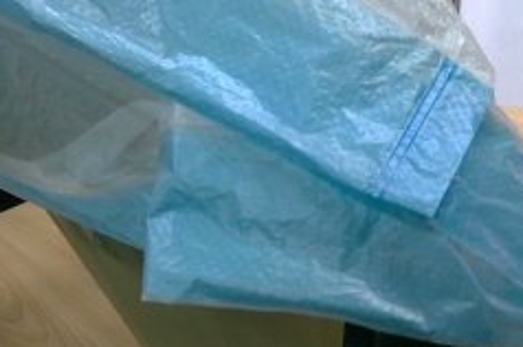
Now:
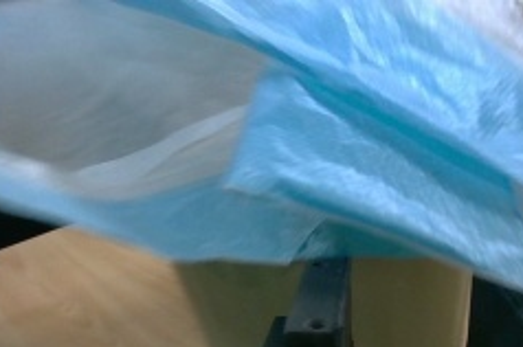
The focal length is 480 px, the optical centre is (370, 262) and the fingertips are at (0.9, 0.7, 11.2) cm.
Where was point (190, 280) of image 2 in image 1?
[89, 260]
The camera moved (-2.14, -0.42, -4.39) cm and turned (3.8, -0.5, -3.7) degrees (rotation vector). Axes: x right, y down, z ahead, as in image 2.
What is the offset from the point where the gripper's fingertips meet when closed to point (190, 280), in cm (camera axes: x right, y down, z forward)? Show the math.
In image 1: (89, 260)
Lens distortion: small
Corrected for the turn = (89, 260) rotated by (-3.8, 0.5, 3.7) degrees = (94, 274)
Shift in x = 94 - 190 = -96 px
Pixels from centre = 94 - 370 = -276 px
Depth = (focal length * move right - pixels from centre * move ahead) / shift = (480 * (-2.14) - (-276) * (-4.39)) / (-96) = (-1027.2 - 1211.64) / (-96) = -2238.84 / (-96) = 23.3 cm
Right of the camera = (x - centre x) * depth / focal length = (190 - 370) * 23.3 / 480 = -8.7 cm
Down from the camera = (y - centre y) * depth / focal length = (280 - 262) * 23.3 / 480 = 0.9 cm
From the fingertips = (right, down, depth) - fingertips = (-8.7, 0.9, 23.3) - (0.9, 0.7, 11.2) = (-9.6, 0.2, 12.1) cm
If I closed now, would that point be between the fingertips? no
